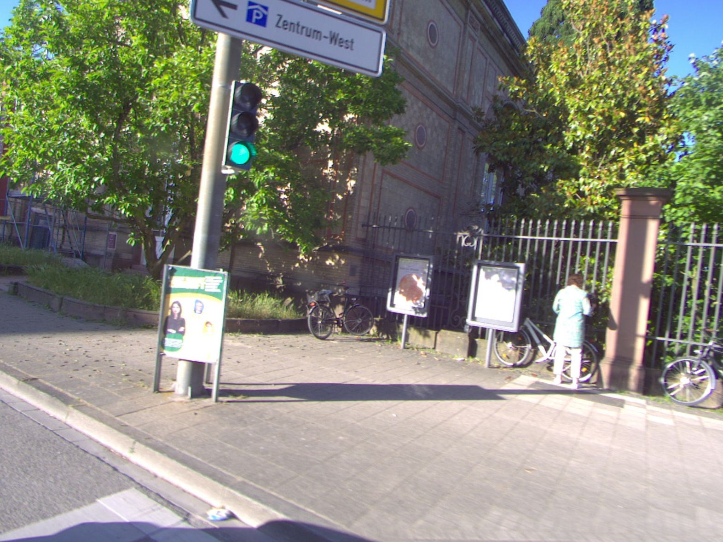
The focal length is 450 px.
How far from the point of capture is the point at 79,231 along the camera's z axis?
17.3 meters

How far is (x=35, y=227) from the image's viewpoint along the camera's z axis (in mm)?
19654

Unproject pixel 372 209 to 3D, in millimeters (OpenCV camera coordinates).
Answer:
(257, -1380, 10556)

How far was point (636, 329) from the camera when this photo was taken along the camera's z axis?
714 cm

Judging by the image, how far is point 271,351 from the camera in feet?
23.5

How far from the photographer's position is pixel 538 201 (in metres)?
9.97

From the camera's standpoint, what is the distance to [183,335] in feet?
14.8

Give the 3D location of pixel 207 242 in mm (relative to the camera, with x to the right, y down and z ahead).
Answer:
(-1549, -273, 4568)

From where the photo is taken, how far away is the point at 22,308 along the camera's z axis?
336 inches

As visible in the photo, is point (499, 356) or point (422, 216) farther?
point (422, 216)

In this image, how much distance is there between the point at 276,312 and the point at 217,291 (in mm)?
5134

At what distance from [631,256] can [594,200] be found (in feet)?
7.05

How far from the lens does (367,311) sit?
33.4ft

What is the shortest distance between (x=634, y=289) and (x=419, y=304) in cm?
355

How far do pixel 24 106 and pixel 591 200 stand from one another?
35.3ft

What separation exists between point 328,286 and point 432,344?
8.61 ft

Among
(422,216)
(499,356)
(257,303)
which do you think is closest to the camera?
(499,356)

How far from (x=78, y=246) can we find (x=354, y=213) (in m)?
13.3

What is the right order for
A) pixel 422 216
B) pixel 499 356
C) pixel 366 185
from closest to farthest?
pixel 499 356
pixel 366 185
pixel 422 216

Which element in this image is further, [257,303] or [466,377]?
[257,303]

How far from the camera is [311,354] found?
23.8 ft

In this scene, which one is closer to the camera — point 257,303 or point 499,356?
point 499,356

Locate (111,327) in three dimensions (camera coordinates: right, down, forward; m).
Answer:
(-4.19, 0.92, 7.55)
